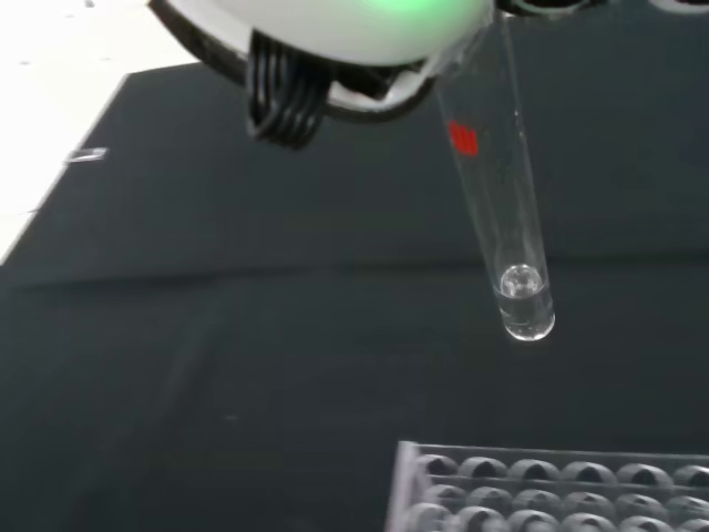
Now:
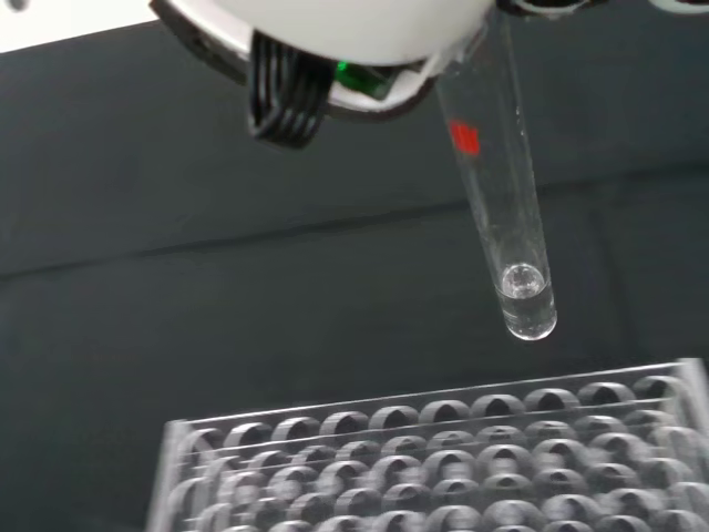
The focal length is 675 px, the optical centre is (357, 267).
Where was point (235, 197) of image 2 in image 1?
[431, 220]
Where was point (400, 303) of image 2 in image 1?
[611, 348]
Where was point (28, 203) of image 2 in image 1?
[231, 206]
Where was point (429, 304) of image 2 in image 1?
[644, 354]
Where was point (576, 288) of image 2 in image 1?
out of view
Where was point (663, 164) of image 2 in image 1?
out of view
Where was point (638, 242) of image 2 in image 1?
out of view
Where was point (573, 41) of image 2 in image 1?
out of view
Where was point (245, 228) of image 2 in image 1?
[442, 252]
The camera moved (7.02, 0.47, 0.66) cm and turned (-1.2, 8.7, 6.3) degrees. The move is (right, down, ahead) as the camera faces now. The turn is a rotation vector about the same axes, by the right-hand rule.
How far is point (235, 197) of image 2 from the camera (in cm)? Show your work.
Match in image 1: (431, 220)
Lens distortion: small
With the camera's turn undone = (431, 220) rotated by (1.2, -8.7, -6.3) degrees = (322, 204)
Disparity in x = 322 - 235 = 87 px
Pixels from centre = 322 - 357 = -35 px
Depth = (focal length * move right - pixels from centre * move ahead) / disparity = (675 * 7.02 - (-35) * 0.66) / 87 = (4738.5 - (-23.1)) / 87 = 4761.6 / 87 = 54.7 cm
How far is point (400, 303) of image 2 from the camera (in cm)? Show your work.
Match in image 1: (611, 348)
Lens distortion: small
With the camera's turn undone = (611, 348) rotated by (1.2, -8.7, -6.3) degrees = (505, 309)
Disparity in x = 505 - 400 = 105 px
Pixels from centre = 505 - 357 = 148 px
Depth = (focal length * move right - pixels from centre * move ahead) / disparity = (675 * 7.02 - 148 * 0.66) / 105 = (4738.5 - 97.68) / 105 = 4640.82 / 105 = 44.2 cm
